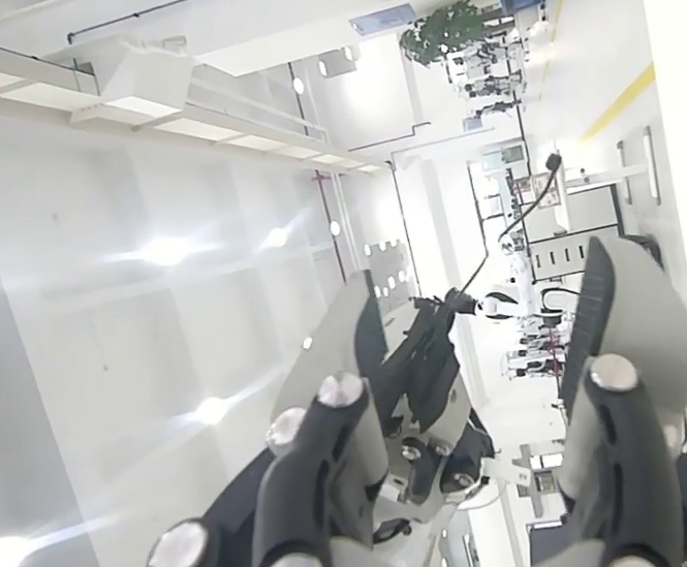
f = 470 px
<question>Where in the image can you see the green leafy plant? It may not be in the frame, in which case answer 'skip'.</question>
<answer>(444,32)</answer>
